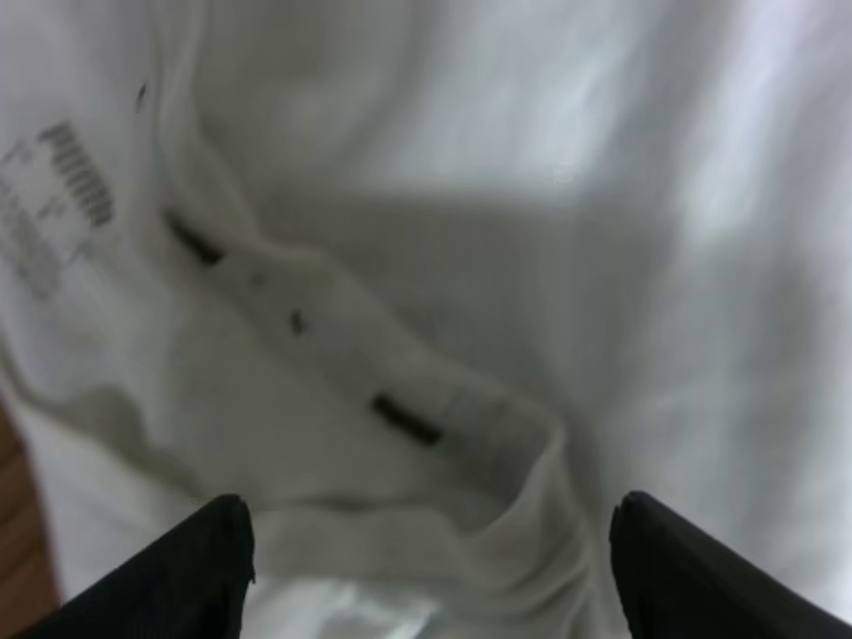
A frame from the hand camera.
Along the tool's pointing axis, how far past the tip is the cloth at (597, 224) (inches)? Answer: Roughly 1.2 inches.
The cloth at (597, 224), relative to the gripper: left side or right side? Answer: Right.
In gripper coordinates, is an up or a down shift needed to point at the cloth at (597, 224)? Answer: Up.
